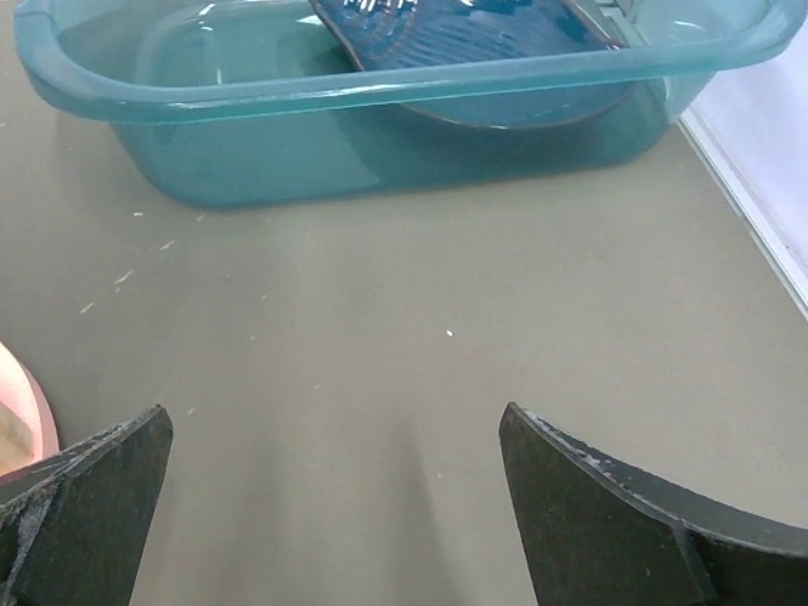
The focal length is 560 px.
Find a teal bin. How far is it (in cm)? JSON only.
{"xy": [237, 102], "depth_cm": 21.2}
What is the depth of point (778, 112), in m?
0.313
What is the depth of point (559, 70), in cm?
22.3
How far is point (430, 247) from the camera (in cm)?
28.5
